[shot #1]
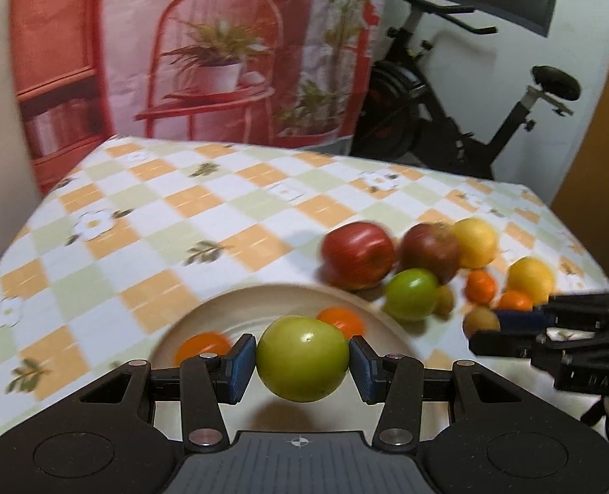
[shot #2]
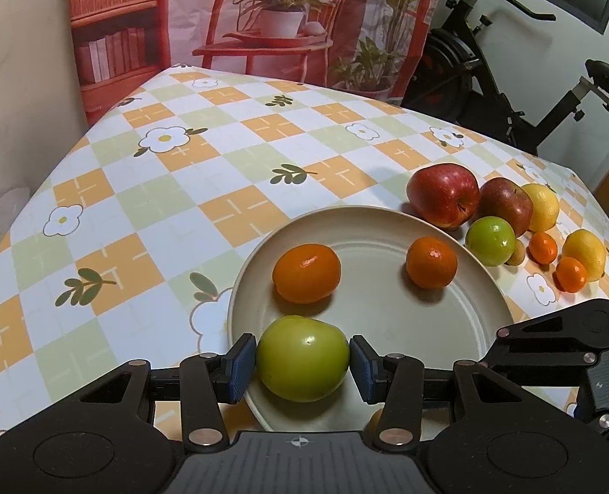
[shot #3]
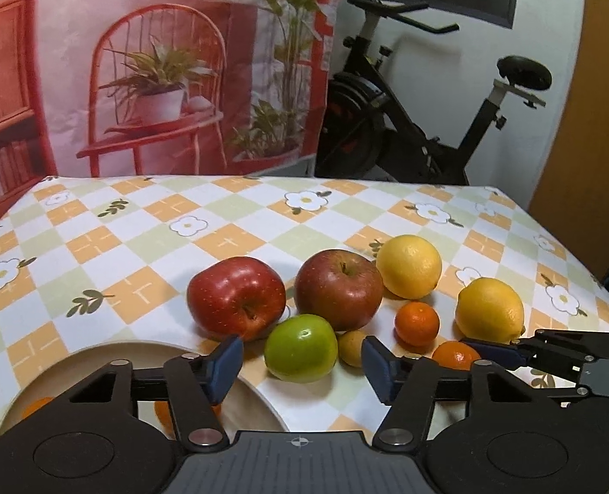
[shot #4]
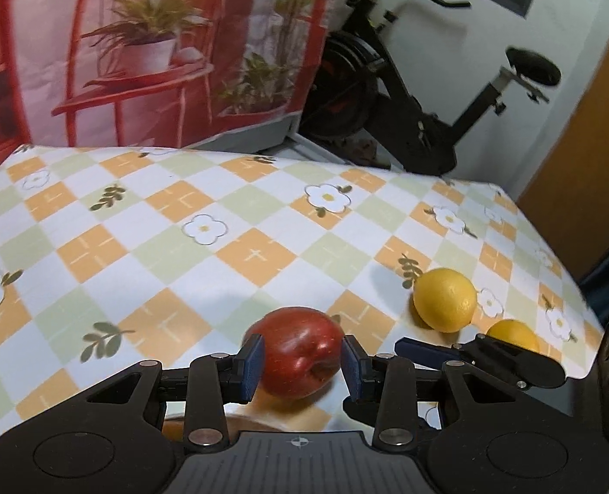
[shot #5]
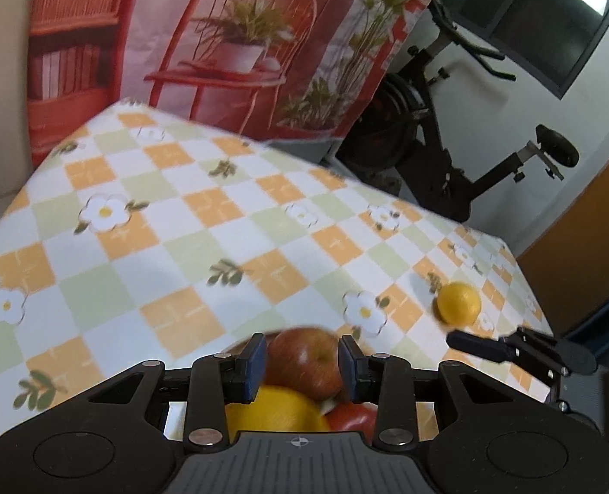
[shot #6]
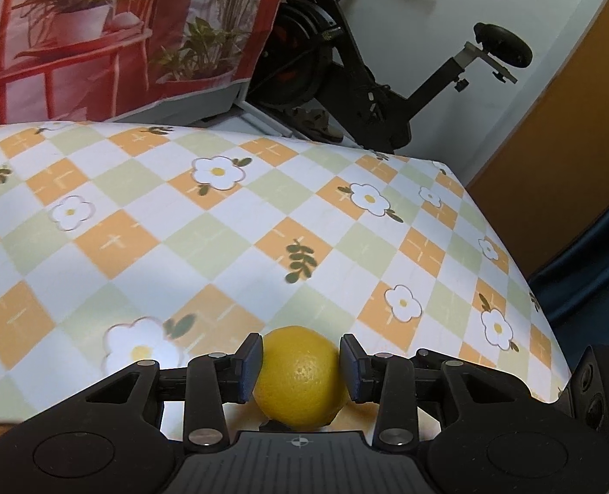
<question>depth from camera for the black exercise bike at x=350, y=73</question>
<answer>1.024 m</answer>
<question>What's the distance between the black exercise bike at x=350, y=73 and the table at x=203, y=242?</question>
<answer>1.012 m</answer>
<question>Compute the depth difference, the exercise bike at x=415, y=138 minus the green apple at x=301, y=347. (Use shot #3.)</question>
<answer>0.850 m</answer>
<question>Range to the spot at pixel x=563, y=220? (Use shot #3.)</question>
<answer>0.660 m</answer>
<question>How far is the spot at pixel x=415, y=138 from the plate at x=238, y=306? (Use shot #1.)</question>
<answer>1.338 m</answer>
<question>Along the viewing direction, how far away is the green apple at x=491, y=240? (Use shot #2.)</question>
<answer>0.243 m</answer>
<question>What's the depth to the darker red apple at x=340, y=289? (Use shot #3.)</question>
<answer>0.220 m</answer>
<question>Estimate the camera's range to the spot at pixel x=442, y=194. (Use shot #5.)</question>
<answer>1.289 m</answer>
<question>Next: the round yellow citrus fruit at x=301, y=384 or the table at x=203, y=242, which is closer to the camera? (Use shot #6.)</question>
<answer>The round yellow citrus fruit</answer>
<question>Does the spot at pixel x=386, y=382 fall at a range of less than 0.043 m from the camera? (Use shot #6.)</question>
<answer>No</answer>
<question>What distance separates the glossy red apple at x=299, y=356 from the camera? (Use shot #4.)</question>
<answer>0.180 m</answer>
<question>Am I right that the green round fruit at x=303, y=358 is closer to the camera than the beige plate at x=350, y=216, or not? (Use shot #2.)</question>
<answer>Yes</answer>
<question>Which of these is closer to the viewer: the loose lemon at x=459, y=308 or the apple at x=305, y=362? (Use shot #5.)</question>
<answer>The apple</answer>
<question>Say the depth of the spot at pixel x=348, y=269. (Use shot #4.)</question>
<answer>0.312 m</answer>
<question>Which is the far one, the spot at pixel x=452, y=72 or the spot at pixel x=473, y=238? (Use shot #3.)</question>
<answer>The spot at pixel x=452, y=72</answer>
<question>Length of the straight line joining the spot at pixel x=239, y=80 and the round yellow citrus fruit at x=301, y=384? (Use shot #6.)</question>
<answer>1.195 m</answer>
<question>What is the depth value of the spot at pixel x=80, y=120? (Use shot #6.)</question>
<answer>0.629 m</answer>
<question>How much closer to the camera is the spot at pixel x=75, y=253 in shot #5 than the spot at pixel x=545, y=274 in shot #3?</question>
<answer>0.108 m</answer>
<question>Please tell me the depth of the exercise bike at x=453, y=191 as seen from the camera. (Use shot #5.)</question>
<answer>1.271 m</answer>
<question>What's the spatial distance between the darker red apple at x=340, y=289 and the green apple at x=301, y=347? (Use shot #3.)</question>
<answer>0.051 m</answer>
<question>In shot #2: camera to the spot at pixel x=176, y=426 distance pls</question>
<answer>0.146 m</answer>
